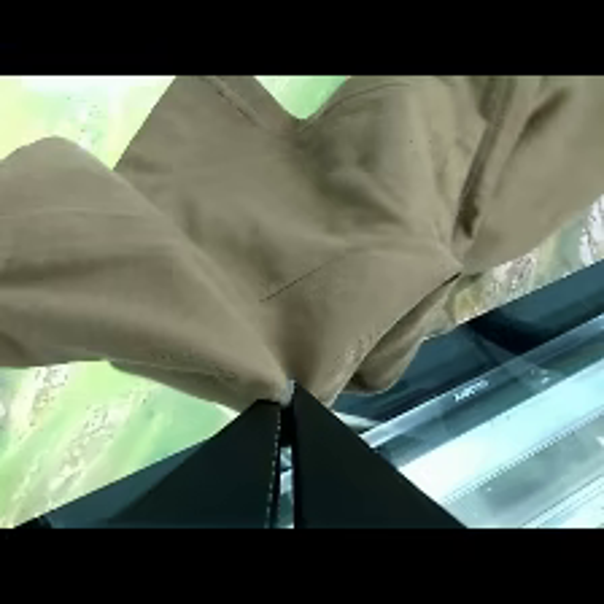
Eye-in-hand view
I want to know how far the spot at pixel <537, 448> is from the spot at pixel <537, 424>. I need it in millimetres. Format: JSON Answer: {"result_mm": 18}
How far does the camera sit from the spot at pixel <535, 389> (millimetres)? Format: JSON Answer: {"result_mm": 435}
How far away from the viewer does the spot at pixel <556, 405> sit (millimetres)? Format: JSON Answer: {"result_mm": 444}
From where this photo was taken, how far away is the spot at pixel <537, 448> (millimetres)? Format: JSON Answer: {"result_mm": 444}
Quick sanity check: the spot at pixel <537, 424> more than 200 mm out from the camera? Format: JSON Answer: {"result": true}
